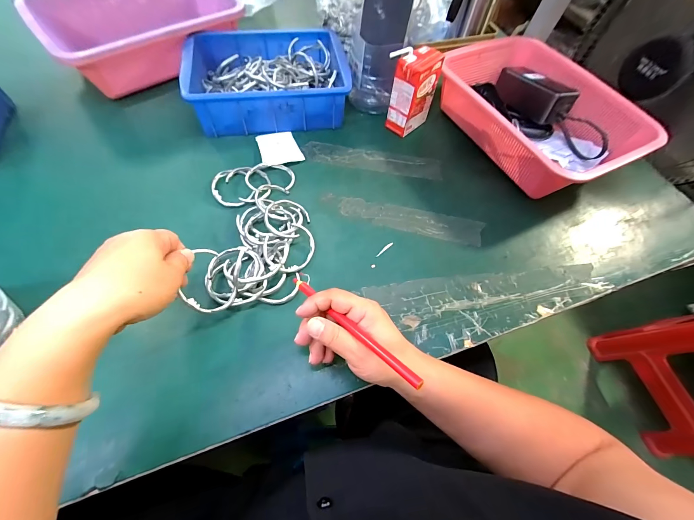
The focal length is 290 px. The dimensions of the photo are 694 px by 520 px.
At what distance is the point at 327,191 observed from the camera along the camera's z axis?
425 millimetres

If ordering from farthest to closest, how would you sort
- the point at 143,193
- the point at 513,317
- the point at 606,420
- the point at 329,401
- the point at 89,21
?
the point at 606,420 > the point at 89,21 > the point at 143,193 > the point at 513,317 > the point at 329,401

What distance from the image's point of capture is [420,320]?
341mm

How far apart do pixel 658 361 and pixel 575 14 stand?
1442 millimetres

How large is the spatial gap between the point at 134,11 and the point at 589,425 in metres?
0.996

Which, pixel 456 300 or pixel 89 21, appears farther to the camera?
pixel 89 21

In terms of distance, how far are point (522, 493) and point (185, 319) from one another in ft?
1.086

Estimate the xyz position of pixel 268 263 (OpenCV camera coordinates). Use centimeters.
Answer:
(-9.0, 0.4, 33.6)

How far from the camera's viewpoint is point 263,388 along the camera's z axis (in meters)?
0.298

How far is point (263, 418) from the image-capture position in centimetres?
28.4

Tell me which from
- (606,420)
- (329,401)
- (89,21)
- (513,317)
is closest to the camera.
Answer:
(329,401)

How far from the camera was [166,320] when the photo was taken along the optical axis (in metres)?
0.317

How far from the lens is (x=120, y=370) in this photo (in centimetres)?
28.9

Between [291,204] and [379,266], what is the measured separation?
0.146 metres

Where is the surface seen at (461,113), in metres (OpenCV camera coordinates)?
(0.186, -0.238, 0.475)

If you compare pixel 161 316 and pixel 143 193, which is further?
pixel 143 193

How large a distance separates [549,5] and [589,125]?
0.667 feet

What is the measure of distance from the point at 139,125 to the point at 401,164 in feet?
1.385

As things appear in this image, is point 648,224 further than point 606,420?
No

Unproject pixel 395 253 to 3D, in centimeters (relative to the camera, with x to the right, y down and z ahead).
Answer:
(6.4, -0.8, 38.3)

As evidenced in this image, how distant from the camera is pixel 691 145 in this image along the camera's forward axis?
0.522 meters

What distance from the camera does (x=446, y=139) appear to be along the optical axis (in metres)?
0.493

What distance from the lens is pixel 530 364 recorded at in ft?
3.369
